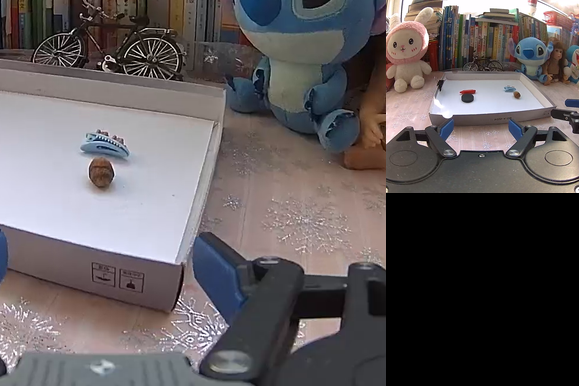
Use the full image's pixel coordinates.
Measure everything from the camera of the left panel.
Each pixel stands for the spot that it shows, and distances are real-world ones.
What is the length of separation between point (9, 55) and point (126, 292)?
0.40 m

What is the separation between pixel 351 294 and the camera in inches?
3.35

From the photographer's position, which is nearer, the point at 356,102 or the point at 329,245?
the point at 329,245

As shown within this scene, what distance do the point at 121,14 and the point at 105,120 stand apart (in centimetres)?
18.7

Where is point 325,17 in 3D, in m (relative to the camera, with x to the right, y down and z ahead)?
(0.110, -0.133, 0.318)

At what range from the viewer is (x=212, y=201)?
0.31 metres

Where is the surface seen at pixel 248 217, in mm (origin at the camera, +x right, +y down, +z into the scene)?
(38, 17, 298)

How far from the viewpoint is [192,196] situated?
0.30 metres

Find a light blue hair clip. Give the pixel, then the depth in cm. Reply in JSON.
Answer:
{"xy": [105, 143], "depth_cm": 32.4}

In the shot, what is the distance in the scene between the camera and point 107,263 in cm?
20.6

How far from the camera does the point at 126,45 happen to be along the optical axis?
46.9 cm

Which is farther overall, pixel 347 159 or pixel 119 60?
pixel 119 60

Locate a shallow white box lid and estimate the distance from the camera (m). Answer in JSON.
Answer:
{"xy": [110, 269], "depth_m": 0.208}

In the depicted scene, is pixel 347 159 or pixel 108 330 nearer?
pixel 108 330

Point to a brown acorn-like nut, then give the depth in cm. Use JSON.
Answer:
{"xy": [101, 173], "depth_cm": 29.1}

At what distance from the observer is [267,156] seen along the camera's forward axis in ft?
1.20

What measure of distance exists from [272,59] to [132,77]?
132 mm

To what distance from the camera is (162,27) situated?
514mm

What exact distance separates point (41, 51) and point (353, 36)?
349 mm

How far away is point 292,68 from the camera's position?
37.2 cm
